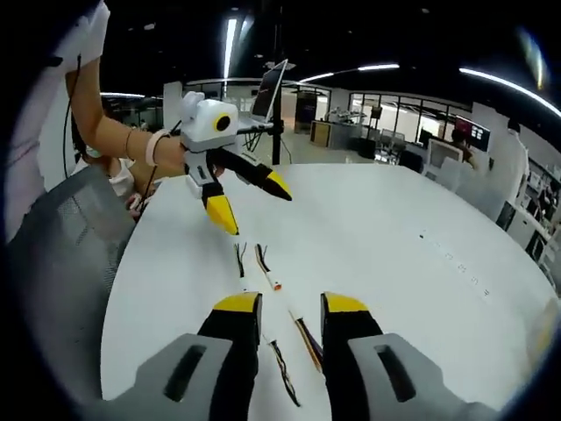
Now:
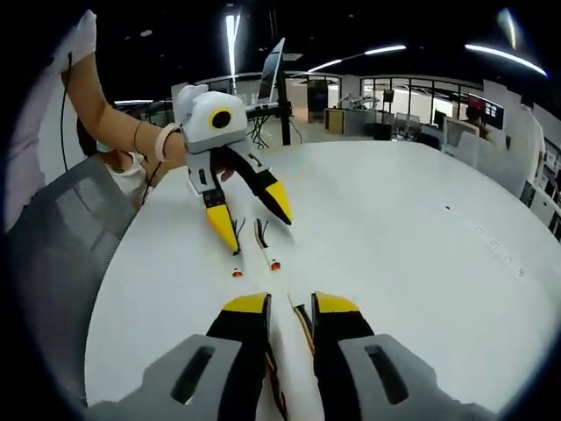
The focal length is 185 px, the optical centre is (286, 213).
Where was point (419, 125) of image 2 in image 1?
[404, 143]
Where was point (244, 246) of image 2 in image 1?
[247, 268]
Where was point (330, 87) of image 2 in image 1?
[319, 98]
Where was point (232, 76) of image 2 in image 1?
[225, 80]
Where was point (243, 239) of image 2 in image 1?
[245, 262]
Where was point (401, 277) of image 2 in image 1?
[375, 297]
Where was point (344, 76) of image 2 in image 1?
[335, 89]
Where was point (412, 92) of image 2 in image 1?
[400, 109]
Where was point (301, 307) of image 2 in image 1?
[301, 320]
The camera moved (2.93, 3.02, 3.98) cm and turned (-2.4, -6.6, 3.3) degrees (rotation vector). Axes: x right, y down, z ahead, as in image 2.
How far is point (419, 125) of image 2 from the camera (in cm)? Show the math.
In image 1: (404, 143)
Lens distortion: too large to triangulate
Depth by eye ≈ 348.4 cm
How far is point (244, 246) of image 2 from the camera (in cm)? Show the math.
In image 1: (247, 268)
Lens distortion: small
Corrected for the turn = (247, 268) rotated by (2.4, 6.6, -3.3) degrees = (272, 260)
Disparity in x = 272 - 244 = 28 px
Pixels from centre = 272 - 286 = -14 px
Depth = (focal length × move right - pixels from centre × move ahead) / disparity = (185 × 2.93 - (-14) × 3.98) / 28 = (542.05 - (-55.72)) / 28 = 597.77 / 28 = 21.3 cm
